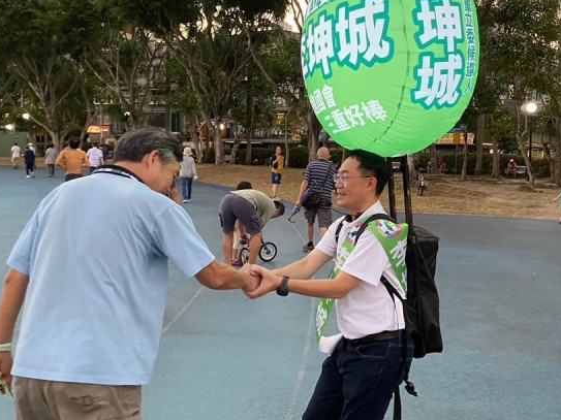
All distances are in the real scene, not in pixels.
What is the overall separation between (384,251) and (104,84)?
126 ft

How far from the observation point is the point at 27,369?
2.24 meters

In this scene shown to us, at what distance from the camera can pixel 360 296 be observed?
284 centimetres

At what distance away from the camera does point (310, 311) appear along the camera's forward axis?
7061 mm

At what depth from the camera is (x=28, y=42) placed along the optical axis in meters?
33.1

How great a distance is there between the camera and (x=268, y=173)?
29844mm

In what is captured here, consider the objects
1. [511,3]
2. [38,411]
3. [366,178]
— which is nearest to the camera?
[38,411]

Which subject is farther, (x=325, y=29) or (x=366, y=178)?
(x=325, y=29)

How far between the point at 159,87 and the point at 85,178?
44.4 metres

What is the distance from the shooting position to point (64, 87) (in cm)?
4095

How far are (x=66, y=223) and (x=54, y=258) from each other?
0.13 m

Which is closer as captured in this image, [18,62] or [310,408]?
[310,408]

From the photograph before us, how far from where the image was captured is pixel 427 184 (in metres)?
23.9

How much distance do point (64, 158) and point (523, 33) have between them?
18216 millimetres

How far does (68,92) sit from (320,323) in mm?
37878

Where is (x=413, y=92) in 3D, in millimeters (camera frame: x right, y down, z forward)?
(707, -624, 3274)

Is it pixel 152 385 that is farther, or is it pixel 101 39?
pixel 101 39

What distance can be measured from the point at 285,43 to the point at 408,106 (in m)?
31.8

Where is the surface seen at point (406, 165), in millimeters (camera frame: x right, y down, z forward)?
(647, -228, 3176)

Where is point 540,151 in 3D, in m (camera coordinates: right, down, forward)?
(19.93, -4.51, 46.82)

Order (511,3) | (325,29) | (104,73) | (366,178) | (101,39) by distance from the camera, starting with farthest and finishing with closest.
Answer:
(104,73) → (101,39) → (511,3) → (325,29) → (366,178)

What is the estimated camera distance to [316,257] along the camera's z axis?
3140 mm

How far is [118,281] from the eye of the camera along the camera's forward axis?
2.25m
